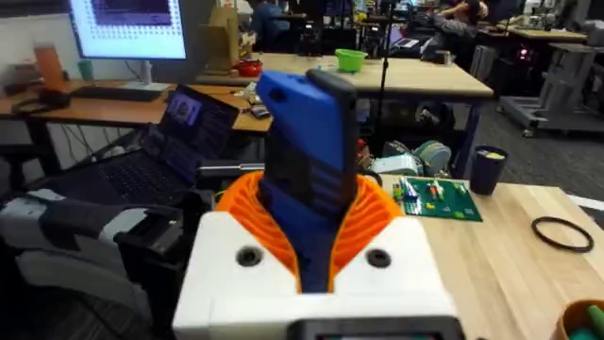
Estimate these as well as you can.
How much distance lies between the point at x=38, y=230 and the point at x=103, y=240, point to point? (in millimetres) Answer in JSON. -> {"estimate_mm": 104}
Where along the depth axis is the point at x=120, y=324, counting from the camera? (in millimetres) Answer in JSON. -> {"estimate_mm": 1298}
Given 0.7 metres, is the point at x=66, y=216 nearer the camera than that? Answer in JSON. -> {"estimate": true}
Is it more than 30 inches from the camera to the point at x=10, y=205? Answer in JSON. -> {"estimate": false}
